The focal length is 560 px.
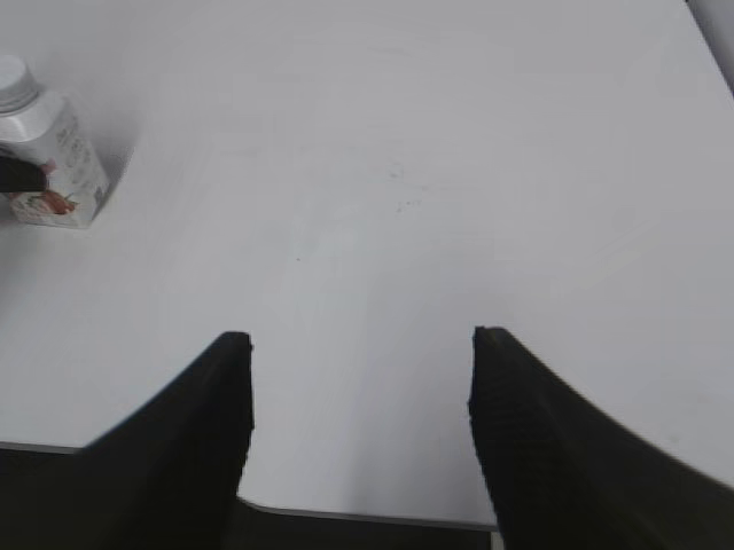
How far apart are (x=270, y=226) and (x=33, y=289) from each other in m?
0.176

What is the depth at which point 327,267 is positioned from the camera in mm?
426

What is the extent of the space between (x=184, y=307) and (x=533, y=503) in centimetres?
35.7

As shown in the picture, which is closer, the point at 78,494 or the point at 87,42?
the point at 78,494

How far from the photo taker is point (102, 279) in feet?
1.380

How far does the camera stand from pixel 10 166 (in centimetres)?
38.4

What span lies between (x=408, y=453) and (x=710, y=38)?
0.573 metres

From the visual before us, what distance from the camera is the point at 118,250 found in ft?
1.430

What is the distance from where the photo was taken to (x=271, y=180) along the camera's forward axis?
48.1 centimetres

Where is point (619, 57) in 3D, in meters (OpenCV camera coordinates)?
(0.259, -0.203, 0.588)

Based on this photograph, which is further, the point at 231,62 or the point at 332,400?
the point at 231,62

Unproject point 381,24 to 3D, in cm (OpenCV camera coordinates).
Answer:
(1.3, -25.3, 62.3)

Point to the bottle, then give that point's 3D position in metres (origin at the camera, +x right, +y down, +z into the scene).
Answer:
(52,160), at (-0.221, -0.065, 0.395)

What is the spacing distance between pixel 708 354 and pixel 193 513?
0.392 metres

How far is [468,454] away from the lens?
34.3 cm

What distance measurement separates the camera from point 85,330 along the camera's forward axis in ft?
1.293

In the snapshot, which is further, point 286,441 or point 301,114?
point 301,114

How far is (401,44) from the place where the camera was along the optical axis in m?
0.602
